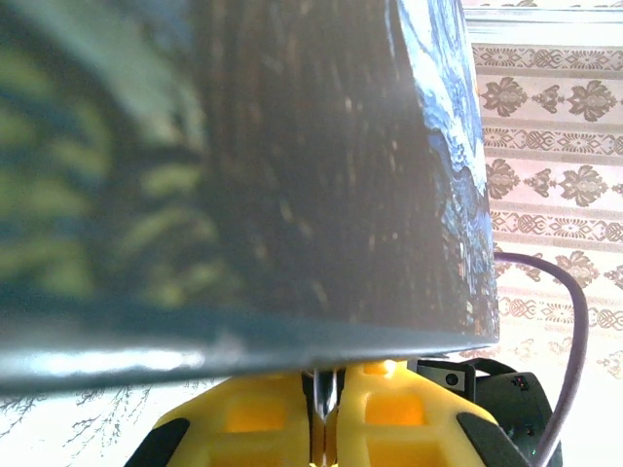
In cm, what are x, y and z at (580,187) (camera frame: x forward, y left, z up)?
(61.6, -43.6, 7.7)

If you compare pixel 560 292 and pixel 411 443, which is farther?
pixel 560 292

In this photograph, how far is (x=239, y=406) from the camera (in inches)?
2.79

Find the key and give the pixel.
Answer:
(321,394)

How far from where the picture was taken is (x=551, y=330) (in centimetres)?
61.4

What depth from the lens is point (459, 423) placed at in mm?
60

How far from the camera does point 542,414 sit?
22.3 cm

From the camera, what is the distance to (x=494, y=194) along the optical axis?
635 millimetres

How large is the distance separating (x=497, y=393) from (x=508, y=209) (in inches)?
18.51

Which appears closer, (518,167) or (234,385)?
(234,385)

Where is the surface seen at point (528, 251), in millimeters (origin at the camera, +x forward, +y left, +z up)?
(623, -353, -29)

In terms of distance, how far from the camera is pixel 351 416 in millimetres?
63

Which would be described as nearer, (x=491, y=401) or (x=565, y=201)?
(x=491, y=401)

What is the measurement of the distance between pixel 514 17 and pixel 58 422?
2.507 feet

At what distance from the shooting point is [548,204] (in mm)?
622

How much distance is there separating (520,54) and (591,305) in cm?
43.4

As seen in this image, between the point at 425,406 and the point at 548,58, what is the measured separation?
0.751 metres

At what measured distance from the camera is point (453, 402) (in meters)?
0.067
